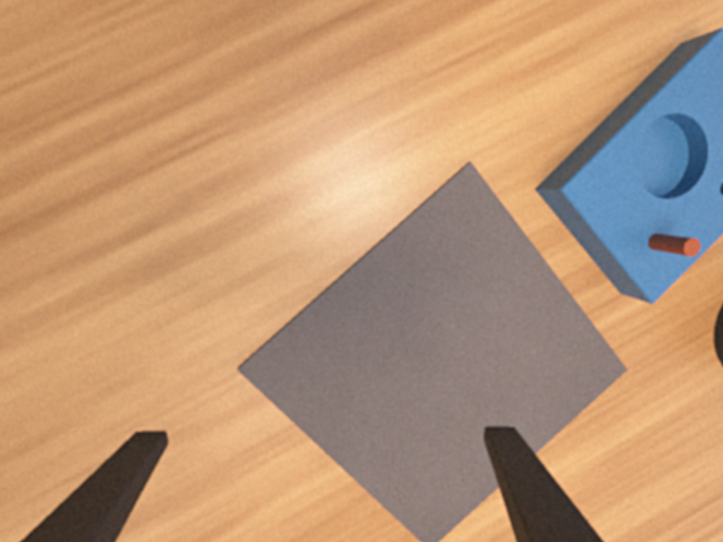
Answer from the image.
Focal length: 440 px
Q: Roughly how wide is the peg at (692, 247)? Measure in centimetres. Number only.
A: 0.6
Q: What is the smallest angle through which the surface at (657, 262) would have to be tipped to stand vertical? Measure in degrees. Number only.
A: 90
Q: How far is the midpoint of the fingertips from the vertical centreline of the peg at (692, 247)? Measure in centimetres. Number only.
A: 12.2
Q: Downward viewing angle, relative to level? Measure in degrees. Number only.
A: 76
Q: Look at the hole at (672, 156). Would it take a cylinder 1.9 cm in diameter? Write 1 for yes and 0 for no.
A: 1
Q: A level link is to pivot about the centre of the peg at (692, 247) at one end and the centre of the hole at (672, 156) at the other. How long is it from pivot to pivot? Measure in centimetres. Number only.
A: 2.9
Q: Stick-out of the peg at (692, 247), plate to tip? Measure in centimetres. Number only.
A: 1.4
